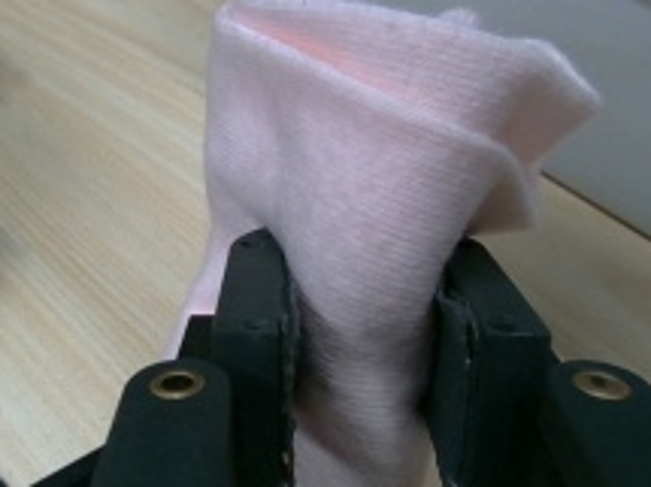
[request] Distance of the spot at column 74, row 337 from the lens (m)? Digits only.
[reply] 0.189
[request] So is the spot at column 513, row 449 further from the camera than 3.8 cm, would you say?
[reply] Yes
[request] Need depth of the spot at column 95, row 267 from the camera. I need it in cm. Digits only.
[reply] 19.9
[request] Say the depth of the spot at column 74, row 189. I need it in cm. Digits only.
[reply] 21.4
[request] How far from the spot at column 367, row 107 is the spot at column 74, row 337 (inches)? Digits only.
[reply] 5.6
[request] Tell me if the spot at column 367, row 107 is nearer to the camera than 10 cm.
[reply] Yes
